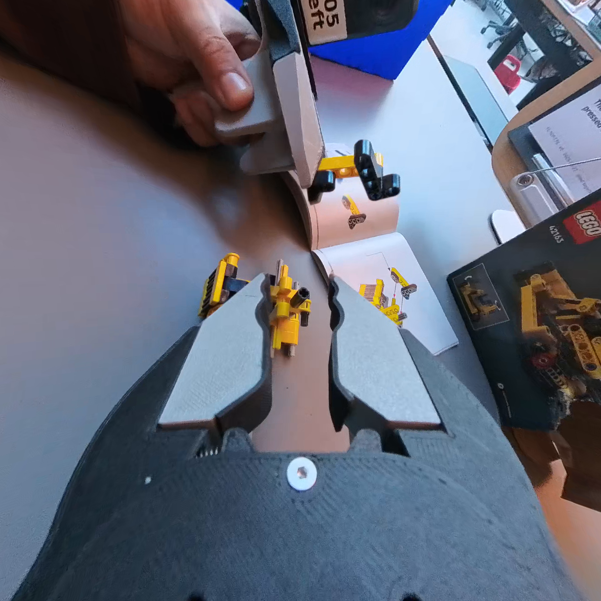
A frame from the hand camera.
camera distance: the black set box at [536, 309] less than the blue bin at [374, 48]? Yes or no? Yes
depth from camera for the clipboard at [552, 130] 22.8 centimetres
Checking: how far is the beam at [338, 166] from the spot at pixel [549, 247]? 16.3 centimetres
